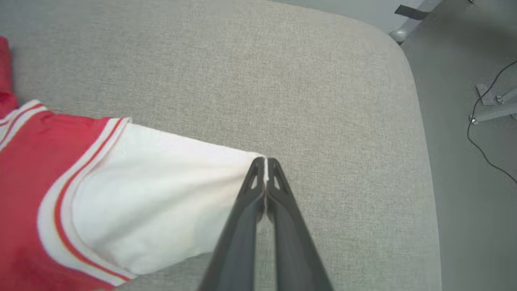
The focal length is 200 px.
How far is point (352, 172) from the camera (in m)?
0.195
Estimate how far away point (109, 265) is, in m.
0.140
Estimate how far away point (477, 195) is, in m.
0.571
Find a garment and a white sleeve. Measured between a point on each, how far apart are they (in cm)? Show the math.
Garment: pixel (119, 189), depth ≈ 14.6 cm
White sleeve: pixel (155, 196), depth ≈ 14.8 cm
Difference in the image plane ≈ 2.7 cm
Depth difference = 14.8 - 14.6 = 0.2 cm
Distance = sqrt(difference in the image plane^2 + depth difference^2) = sqrt(2.7^2 + 0.2^2) = 2.7 cm
